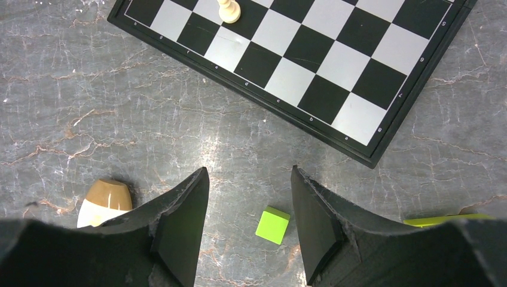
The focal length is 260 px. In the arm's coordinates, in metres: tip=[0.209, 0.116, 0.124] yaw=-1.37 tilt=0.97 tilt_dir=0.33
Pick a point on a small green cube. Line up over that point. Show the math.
Small green cube: at (273, 222)
Going straight down, the gripper lands at: (271, 168)
Error right in the image: about 0.003 m
Error up in the image: about -0.049 m
Image right, in the arm's axes = (cos(yaw), sin(yaw)) = (cos(-1.37), sin(-1.37)) = (0.199, -0.980)
Image up, in the arm's axes = (-sin(yaw), cos(yaw)) = (0.980, 0.199)
Move = error right * image right + error up * image up = 0.003 * (0.199, -0.980) + (-0.049) * (0.980, 0.199) = (-0.047, -0.013) m
Target = tip + move = (0.209, 0.116) + (-0.047, -0.013) = (0.162, 0.103) m
Distance to move = sqrt((-0.047)^2 + (-0.013)^2) = 0.049 m
Lined up before moving (within 0.02 m)? 0.049 >= 0.02, so no
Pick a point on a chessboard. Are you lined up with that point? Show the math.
Chessboard: at (330, 60)
Going straight down, the gripper lands at: (271, 168)
Error right in the image: about 0.057 m
Error up in the image: about 0.100 m
Image right, in the arm's axes = (cos(yaw), sin(yaw)) = (cos(-1.37), sin(-1.37)) = (0.199, -0.980)
Image up, in the arm's axes = (-sin(yaw), cos(yaw)) = (0.980, 0.199)
Move = error right * image right + error up * image up = 0.057 * (0.199, -0.980) + 0.100 * (0.980, 0.199) = (0.109, -0.036) m
Target = tip + move = (0.209, 0.116) + (0.109, -0.036) = (0.318, 0.080) m
Distance to move = sqrt(0.109^2 + (-0.036)^2) = 0.115 m
Lined up (within 0.02 m)? 0.115 >= 0.02, so no
